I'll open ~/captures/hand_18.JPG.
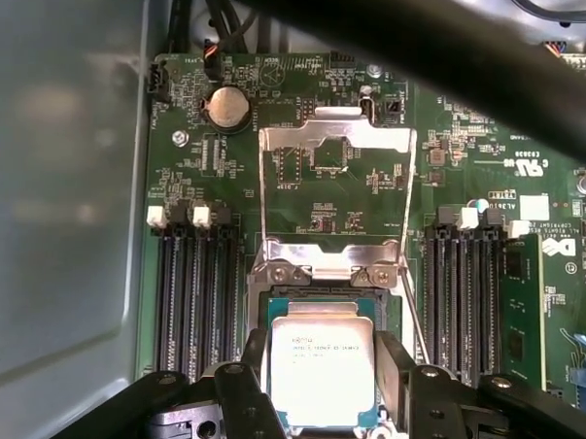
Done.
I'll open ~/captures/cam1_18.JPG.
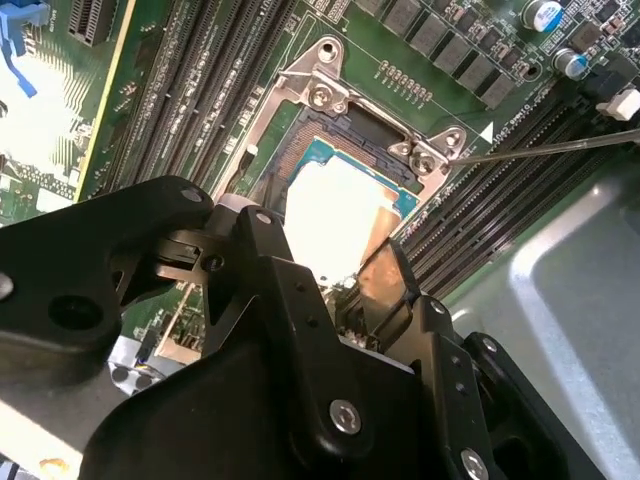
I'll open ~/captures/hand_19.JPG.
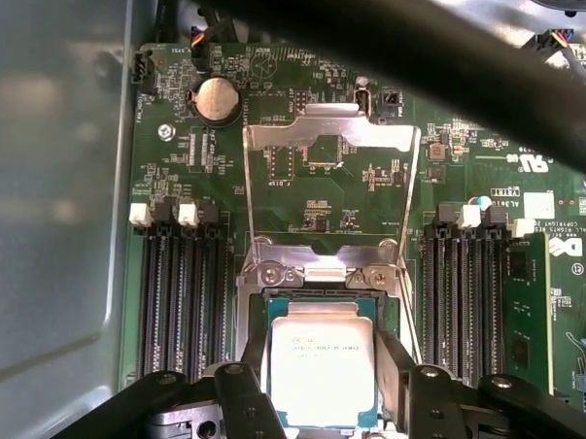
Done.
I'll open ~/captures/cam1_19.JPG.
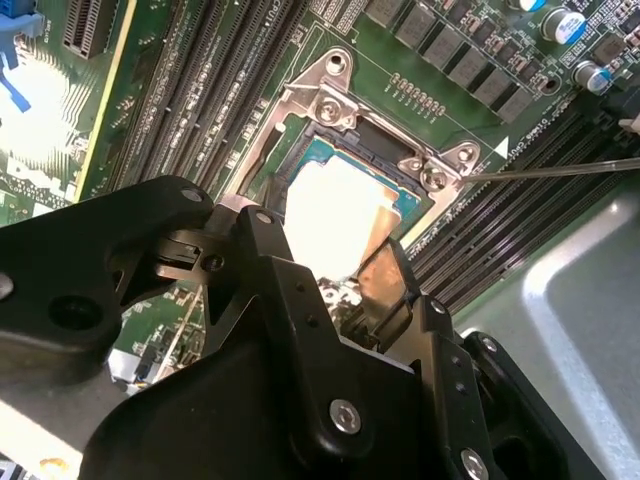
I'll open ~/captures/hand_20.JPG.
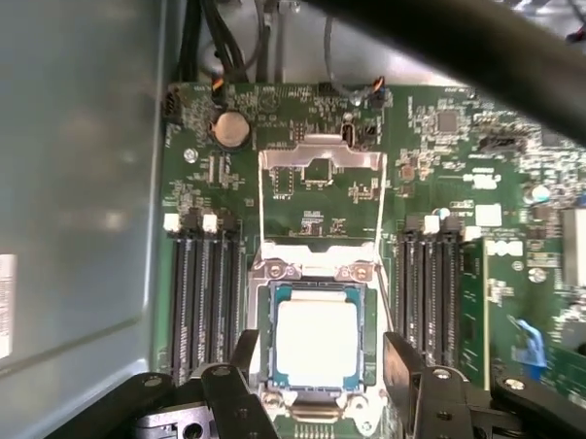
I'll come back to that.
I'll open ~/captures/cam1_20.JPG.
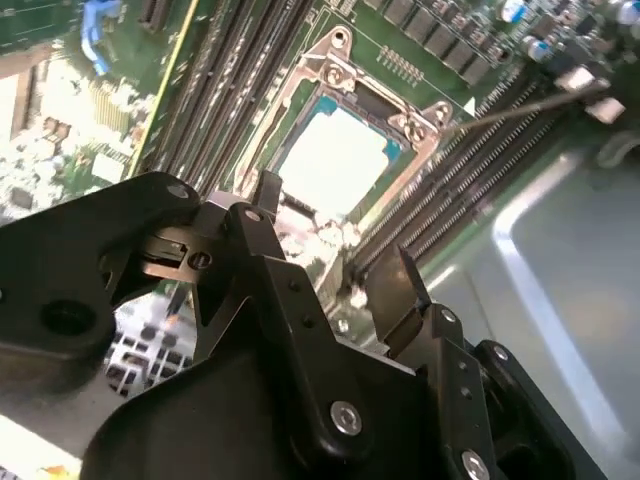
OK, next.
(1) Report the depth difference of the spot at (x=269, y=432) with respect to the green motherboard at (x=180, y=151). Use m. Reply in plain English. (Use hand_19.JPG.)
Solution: Roughly -0.100 m.
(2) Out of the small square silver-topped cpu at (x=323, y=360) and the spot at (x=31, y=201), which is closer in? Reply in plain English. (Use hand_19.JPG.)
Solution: Looks like the spot at (x=31, y=201).
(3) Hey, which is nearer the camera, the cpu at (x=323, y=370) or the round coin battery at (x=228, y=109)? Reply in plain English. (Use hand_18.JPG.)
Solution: The cpu is closer to the camera.
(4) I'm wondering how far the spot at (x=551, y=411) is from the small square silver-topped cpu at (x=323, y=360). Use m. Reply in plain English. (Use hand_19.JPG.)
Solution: I'd say 0.081 m.
